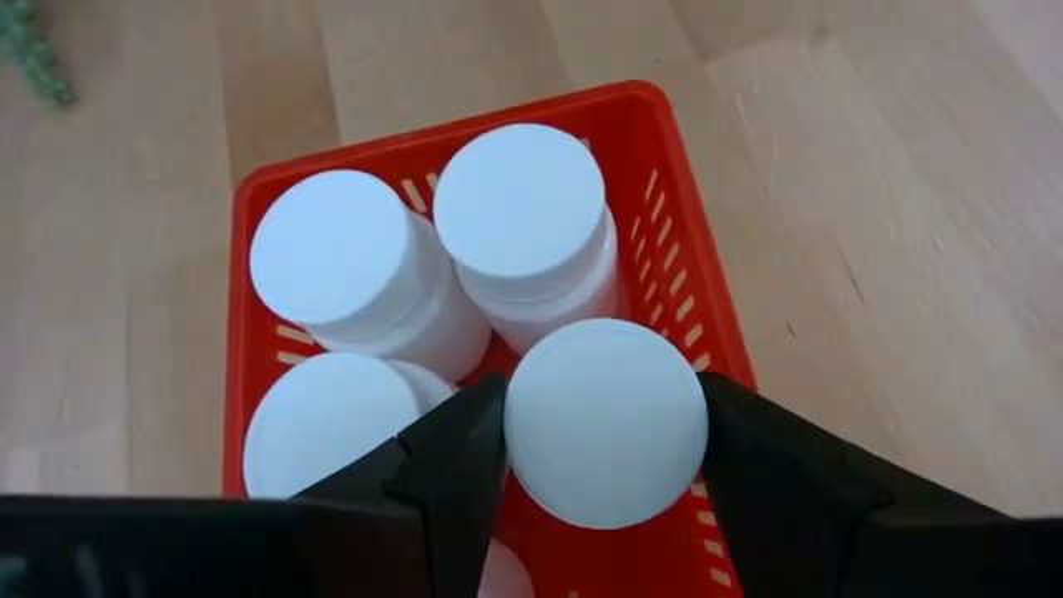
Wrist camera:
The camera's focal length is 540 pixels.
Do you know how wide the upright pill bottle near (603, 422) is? 33 mm
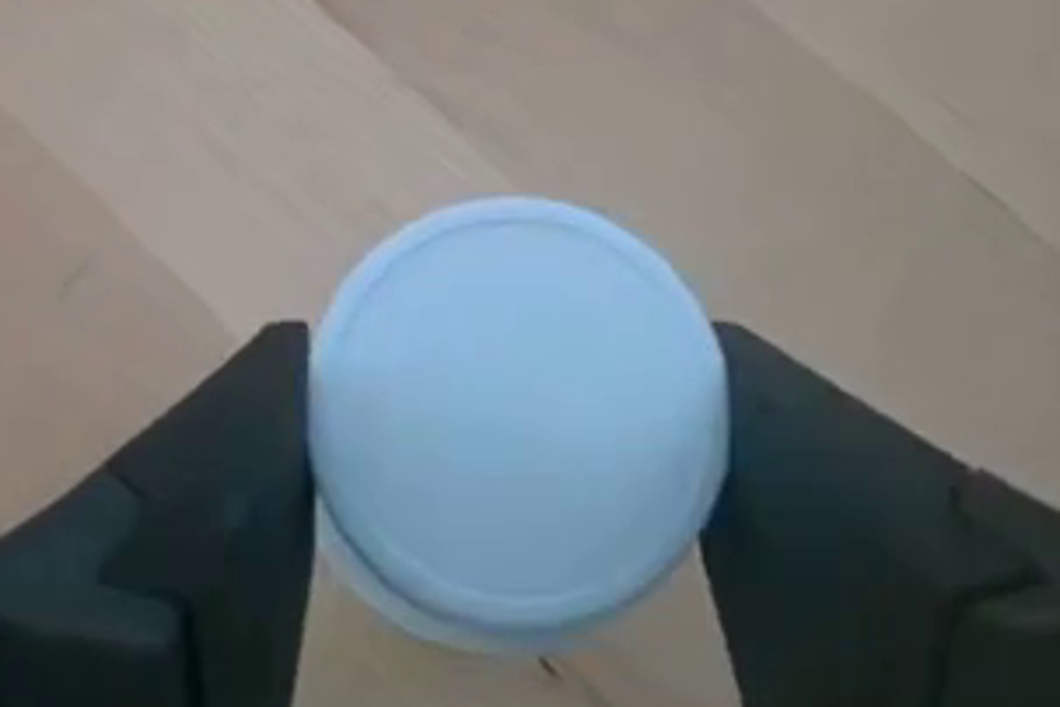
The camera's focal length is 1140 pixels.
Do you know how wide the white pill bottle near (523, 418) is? 33 mm
